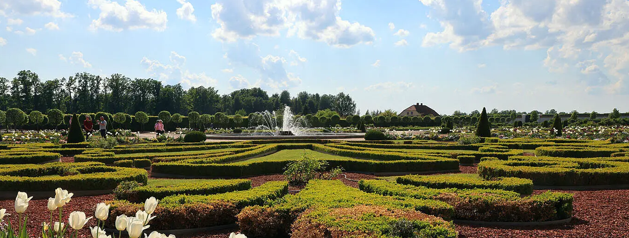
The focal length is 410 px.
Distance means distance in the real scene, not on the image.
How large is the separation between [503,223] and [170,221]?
197 inches

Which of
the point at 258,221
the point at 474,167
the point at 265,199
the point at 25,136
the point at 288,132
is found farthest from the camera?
the point at 288,132

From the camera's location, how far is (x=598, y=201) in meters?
7.82

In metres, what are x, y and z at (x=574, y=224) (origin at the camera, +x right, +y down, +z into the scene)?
(4.00, 1.62, 6.36)

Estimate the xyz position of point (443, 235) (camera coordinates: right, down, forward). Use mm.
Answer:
(1341, 1212, 4293)

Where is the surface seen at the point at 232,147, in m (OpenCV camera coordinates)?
(-3.36, 1.19, 16.90)

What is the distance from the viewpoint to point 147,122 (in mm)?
45729

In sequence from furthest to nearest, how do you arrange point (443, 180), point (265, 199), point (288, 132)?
point (288, 132), point (443, 180), point (265, 199)

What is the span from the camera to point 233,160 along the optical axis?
13208 millimetres

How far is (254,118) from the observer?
155 feet

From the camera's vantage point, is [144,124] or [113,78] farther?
[113,78]

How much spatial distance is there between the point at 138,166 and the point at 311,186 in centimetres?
734

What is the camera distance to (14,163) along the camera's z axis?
12654mm

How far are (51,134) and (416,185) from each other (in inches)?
871

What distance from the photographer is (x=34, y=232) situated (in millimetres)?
5818

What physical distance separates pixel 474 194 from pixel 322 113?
59774mm

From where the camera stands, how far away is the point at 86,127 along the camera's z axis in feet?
68.3

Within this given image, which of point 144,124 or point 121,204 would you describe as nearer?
point 121,204

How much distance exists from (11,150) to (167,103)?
60.5m

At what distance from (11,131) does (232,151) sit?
36.9 m

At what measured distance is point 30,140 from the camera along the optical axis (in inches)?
826

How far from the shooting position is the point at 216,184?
25.7 feet

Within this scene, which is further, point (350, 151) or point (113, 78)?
point (113, 78)
